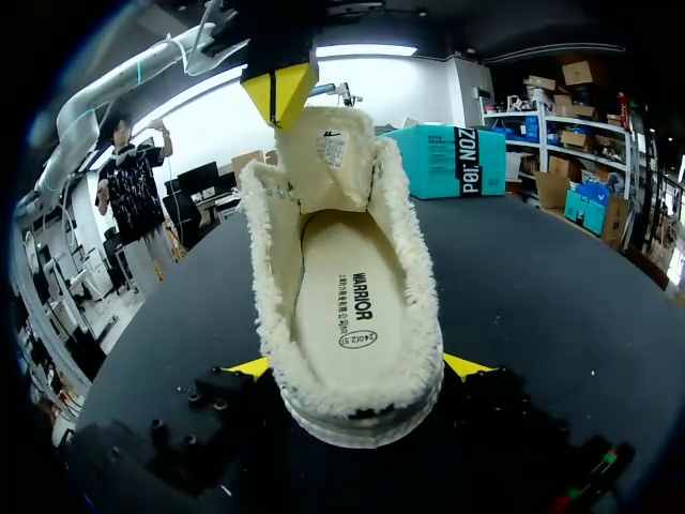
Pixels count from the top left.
i need the depth for the surface at (207,140)
Give it in inches. No need to be exact. Return JSON.
=> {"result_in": 95}
How far into the scene is the tongue, counting from the camera? Give it in inches. No need to be exact. Return JSON.
=> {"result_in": 5}
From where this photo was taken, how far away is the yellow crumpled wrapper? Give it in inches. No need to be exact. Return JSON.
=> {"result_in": null}
